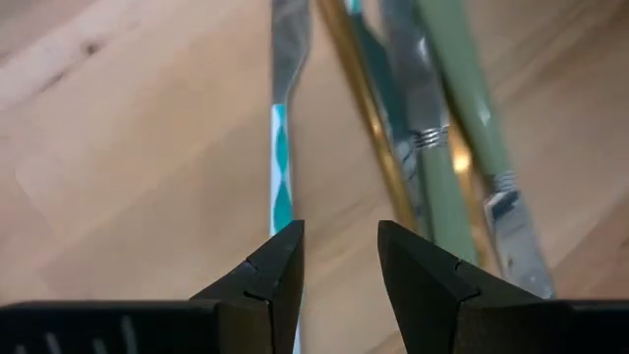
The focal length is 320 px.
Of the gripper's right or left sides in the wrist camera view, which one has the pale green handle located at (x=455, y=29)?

right

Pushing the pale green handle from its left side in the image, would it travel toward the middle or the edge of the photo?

the edge

